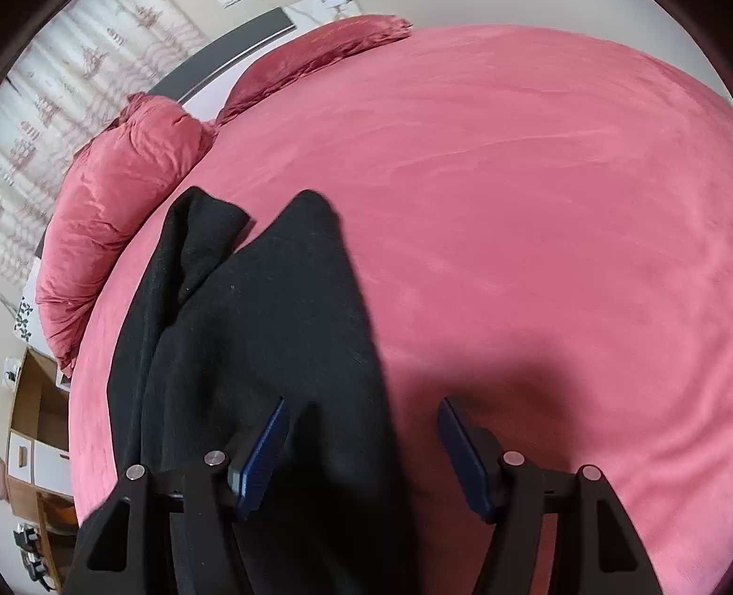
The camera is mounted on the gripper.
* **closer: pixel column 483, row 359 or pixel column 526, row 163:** pixel column 483, row 359
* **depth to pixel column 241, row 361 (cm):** 16.8
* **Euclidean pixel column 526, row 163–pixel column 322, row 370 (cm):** 21.2
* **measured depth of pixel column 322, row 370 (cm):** 15.2
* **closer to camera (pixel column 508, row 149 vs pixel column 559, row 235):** pixel column 559, row 235
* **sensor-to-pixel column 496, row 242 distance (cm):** 16.5
